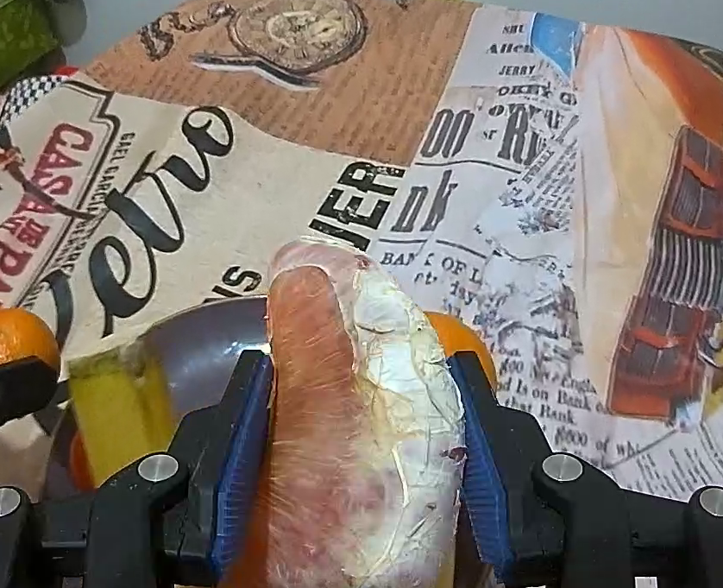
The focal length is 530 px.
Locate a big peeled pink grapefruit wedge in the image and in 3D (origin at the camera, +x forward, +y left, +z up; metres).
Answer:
[353, 459], at (0.095, 0.001, -0.030)

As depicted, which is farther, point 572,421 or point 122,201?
point 122,201

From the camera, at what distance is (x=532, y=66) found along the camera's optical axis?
39.8cm

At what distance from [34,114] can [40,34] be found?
126.1 centimetres

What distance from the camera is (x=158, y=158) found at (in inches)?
14.08

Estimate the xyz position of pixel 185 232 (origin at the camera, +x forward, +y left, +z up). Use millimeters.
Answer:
(329, 113, 38)

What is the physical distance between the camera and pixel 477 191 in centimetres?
33.1

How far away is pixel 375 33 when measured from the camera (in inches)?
17.91

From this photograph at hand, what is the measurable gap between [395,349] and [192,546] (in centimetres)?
5.5

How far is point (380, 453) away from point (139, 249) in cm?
26.8

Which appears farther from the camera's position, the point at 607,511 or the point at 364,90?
the point at 364,90

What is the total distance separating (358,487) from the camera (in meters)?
0.091

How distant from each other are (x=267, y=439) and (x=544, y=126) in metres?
0.332

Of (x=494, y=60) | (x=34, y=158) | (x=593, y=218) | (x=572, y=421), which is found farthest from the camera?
(x=494, y=60)

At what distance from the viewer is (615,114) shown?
34.9cm

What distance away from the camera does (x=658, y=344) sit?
25.3cm

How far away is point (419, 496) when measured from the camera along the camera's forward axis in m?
0.090

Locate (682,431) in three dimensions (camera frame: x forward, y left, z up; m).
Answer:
(0.219, -0.154, -0.070)
